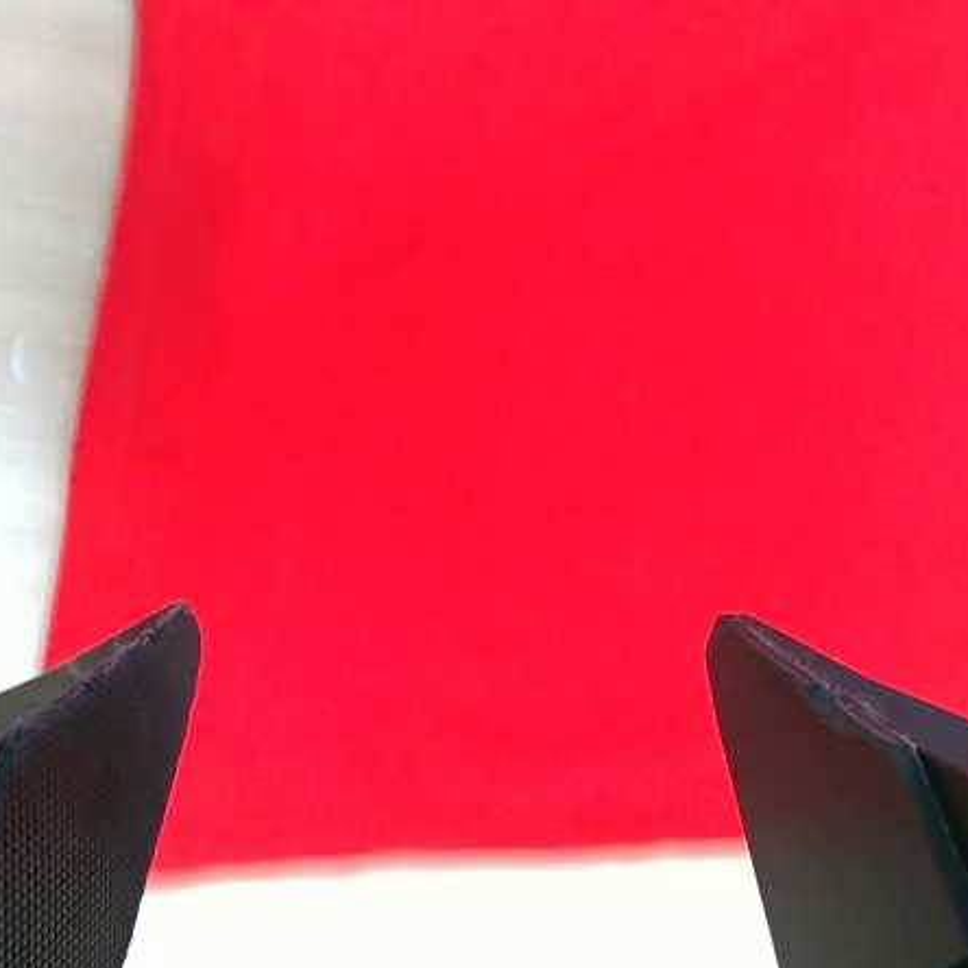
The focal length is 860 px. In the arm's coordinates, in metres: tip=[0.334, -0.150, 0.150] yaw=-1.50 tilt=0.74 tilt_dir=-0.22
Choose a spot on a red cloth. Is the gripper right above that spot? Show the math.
Red cloth: at (543, 336)
Going straight down, the gripper lands at: (356, 514)
Offset right in the image ≈ 0.062 m
Offset up in the image ≈ 0.058 m
Image right, in the arm's axes = (cos(yaw), sin(yaw)) = (cos(-1.50), sin(-1.50)) = (0.071, -0.997)
Image up, in the arm's axes = (-sin(yaw), cos(yaw)) = (0.997, 0.071)
Move = offset right × image right + offset up × image up = 0.062 × (0.071, -0.997) + 0.058 × (0.997, 0.071) = (0.062, -0.058) m
Target = tip + move = (0.334, -0.150) + (0.062, -0.058) = (0.396, -0.208) m
Distance to move = √(0.062² + (-0.058)²) = 0.085 m
Lined up (within 0.02 m)? 0.085 ≥ 0.02, so no
